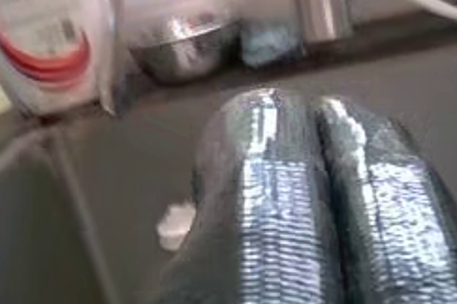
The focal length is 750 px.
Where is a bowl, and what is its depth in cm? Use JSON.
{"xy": [181, 51], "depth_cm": 51.8}
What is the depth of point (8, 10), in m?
0.52
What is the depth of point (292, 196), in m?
0.07
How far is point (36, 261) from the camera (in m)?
0.48
